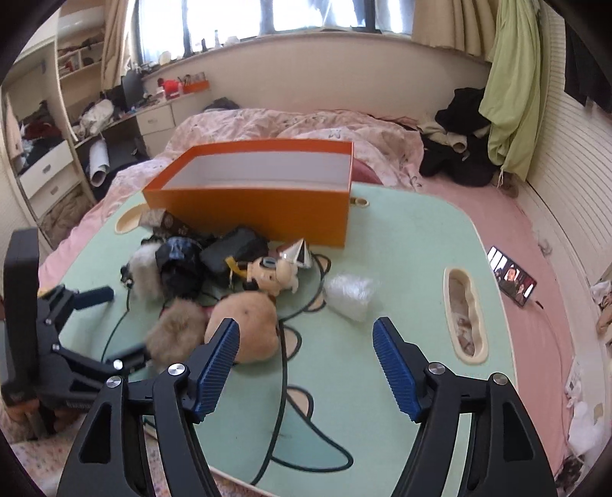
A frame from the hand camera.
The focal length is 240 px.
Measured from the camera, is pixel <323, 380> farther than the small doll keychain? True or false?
False.
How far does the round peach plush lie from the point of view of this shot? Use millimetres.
153 mm.
